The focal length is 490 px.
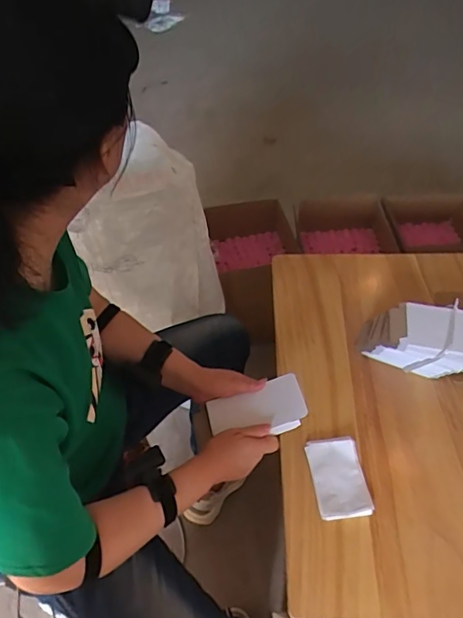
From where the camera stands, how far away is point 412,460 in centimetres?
88.9

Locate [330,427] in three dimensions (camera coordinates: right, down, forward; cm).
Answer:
(19.0, 22.6, 93.2)

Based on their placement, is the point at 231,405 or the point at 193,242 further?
the point at 193,242

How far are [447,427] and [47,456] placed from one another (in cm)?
74.6

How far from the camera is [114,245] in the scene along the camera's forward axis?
1.10 m

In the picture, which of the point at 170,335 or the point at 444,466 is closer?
the point at 444,466

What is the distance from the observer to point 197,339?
109.0 cm

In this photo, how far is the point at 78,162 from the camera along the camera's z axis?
1.448ft

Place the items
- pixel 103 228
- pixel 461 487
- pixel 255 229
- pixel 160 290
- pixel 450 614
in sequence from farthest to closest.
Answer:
pixel 255 229
pixel 160 290
pixel 103 228
pixel 461 487
pixel 450 614

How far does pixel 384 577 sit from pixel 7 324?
2.224ft

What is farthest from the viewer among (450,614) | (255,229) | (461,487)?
(255,229)

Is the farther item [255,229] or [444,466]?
[255,229]

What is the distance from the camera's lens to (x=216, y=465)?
0.72 metres

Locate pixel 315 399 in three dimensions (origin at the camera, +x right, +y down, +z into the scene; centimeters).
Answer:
(17.0, 18.3, 98.5)

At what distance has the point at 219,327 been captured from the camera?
1.10 metres

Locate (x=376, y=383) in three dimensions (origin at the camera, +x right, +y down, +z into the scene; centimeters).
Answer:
(29.8, 15.3, 99.8)

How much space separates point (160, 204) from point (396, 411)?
0.65 meters

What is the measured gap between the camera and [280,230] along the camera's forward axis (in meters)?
1.68

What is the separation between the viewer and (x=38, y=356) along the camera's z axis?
46.8 centimetres

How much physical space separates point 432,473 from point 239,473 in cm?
37.9

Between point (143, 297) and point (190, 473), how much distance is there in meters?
0.57

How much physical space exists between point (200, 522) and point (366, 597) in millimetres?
594

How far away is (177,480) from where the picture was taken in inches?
27.38
